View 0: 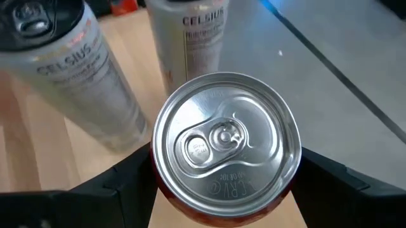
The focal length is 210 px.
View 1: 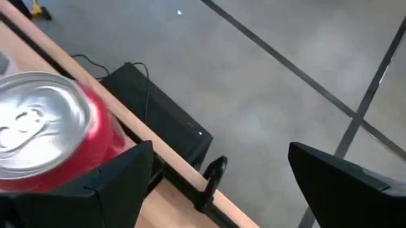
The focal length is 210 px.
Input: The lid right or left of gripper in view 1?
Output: left
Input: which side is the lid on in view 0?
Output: left
